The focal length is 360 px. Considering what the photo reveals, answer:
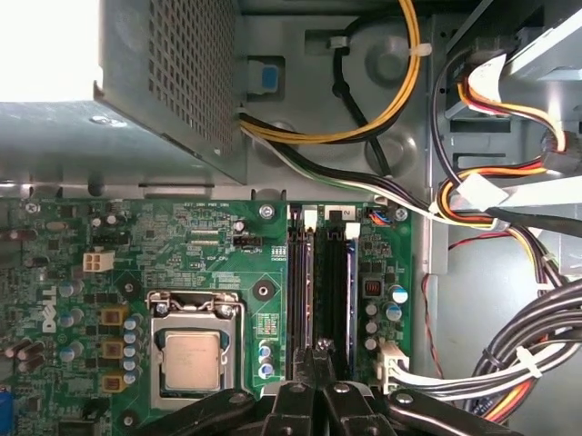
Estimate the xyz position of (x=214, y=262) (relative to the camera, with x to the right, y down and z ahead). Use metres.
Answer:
(-0.041, 0.022, 0.198)

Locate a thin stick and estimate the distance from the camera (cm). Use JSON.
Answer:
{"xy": [309, 291], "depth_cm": 18.2}

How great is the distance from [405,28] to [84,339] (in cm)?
25.3

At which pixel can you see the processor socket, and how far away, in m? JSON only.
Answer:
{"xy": [193, 349], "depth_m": 0.193}

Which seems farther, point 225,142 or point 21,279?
point 21,279

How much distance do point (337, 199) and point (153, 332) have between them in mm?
124

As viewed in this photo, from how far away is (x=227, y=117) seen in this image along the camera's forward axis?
15.6 cm

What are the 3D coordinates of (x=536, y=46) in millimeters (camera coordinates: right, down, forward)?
(83, -60, 121)

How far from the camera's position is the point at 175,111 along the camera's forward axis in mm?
91

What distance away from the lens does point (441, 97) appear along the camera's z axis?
0.193m

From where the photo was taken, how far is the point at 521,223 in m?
0.134

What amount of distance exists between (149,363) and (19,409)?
0.268 feet

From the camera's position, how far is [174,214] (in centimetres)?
20.0

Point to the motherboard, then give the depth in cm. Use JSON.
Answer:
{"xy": [183, 255], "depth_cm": 19.9}

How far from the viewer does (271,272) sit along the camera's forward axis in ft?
0.647

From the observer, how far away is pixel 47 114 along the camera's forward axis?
65 millimetres

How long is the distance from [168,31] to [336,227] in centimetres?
12.3

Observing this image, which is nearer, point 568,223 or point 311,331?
point 568,223

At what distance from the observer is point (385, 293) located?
0.190 m

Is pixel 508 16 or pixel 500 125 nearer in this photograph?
pixel 508 16
